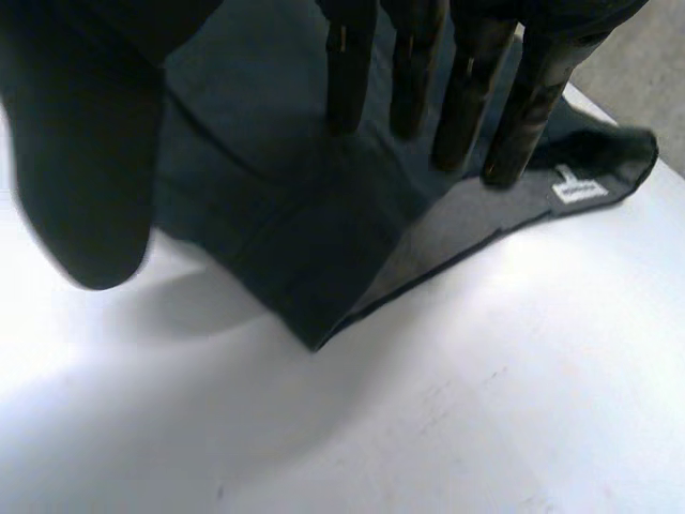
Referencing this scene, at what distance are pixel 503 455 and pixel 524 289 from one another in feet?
0.301

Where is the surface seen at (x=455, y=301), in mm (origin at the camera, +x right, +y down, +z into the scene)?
(54, 22, 195)

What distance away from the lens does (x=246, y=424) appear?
0.131 m

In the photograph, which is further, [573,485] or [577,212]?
[577,212]

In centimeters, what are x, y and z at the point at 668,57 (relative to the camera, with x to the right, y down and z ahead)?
(40.1, -23.9, 50.9)

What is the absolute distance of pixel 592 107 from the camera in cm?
55.9

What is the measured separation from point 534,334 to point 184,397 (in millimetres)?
161

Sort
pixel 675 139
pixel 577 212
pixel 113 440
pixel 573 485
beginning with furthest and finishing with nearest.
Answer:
pixel 675 139 > pixel 577 212 > pixel 573 485 > pixel 113 440

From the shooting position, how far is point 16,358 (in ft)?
0.397

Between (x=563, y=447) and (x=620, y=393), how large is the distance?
0.058 m

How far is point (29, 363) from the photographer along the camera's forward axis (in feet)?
0.398

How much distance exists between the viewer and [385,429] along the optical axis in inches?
5.73

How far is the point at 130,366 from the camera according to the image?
0.130 m

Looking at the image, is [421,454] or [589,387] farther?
[589,387]

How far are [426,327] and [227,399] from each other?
8.7cm

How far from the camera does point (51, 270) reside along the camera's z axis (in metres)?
0.137

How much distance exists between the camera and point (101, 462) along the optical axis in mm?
115

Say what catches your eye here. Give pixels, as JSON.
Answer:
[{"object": "cloth", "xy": [290, 214]}, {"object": "label", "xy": [578, 192]}]
